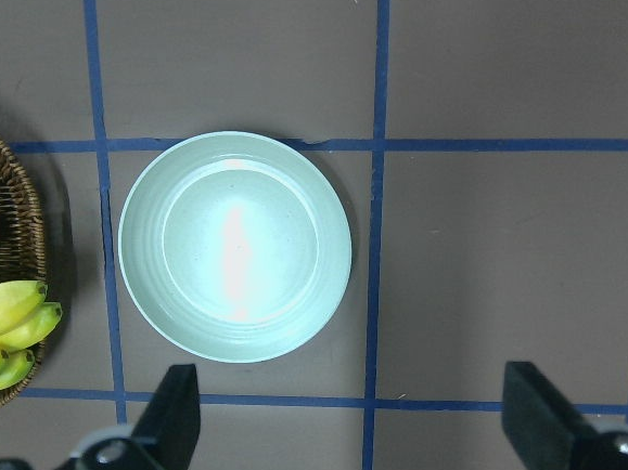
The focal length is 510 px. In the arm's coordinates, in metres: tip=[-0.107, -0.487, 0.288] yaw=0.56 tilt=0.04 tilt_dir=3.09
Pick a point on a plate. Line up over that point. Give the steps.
Plate: pixel (233, 236)
Where the gripper would land: (346, 239)
Offset right in the picture: about -0.096 m
Offset up in the picture: about 0.001 m
Picture right, in the arm's axes = (cos(yaw), sin(yaw)) = (cos(0.56), sin(0.56)) = (0.847, 0.531)
Picture up, in the arm's axes = (-sin(yaw), cos(yaw)) = (-0.531, 0.847)
Move = offset right * picture right + offset up * picture up = -0.096 * (0.847, 0.531) + 0.001 * (-0.531, 0.847) = (-0.082, -0.050) m
Goal = tip + move = (-0.107, -0.487) + (-0.082, -0.050) = (-0.189, -0.537) m
Length of the move = sqrt((-0.082)^2 + (-0.050)^2) = 0.096 m
Lined up before the move (within 0.02 m)? 0.096 >= 0.02, so no
